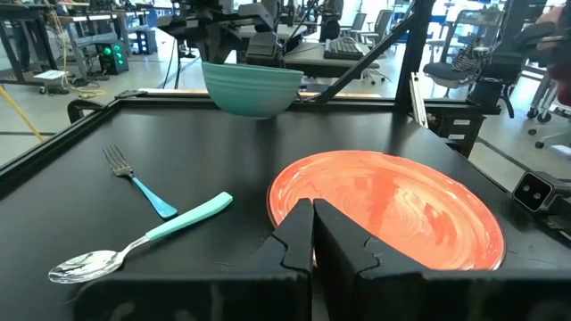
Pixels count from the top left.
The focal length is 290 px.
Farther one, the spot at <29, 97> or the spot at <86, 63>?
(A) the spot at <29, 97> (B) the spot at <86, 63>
(B)
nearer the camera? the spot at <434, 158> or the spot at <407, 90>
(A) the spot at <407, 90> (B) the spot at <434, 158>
(B)
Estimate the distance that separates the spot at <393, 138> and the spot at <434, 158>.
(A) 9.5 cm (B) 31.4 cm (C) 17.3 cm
(A)
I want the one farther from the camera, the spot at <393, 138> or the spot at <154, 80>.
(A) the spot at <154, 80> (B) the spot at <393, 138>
(A)
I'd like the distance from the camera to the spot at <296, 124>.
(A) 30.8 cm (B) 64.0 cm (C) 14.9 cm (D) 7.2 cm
(B)
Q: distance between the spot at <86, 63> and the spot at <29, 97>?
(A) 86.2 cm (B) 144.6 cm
(A)
